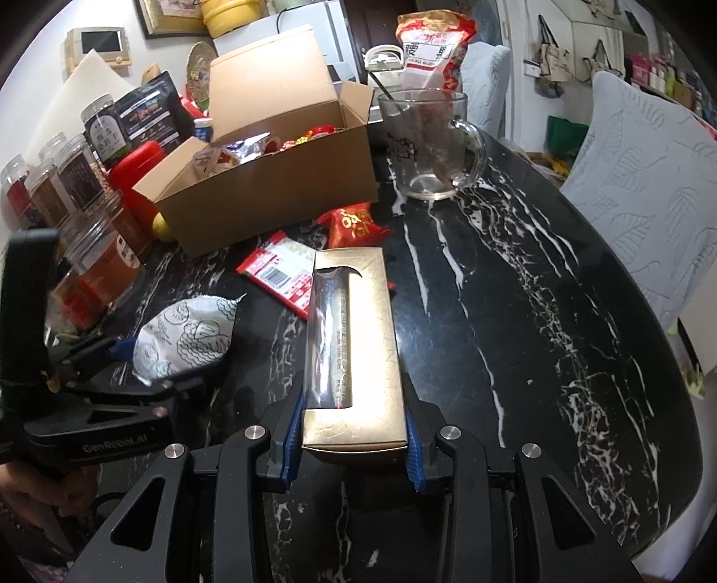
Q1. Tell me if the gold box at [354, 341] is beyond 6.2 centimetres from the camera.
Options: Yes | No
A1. Yes

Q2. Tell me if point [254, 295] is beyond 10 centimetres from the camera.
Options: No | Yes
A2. Yes

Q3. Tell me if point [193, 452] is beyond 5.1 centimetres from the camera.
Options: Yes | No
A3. Yes

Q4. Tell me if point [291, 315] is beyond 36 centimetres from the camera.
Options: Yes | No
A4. No

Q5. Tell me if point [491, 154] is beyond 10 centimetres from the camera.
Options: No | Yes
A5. Yes

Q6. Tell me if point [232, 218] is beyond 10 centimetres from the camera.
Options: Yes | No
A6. Yes

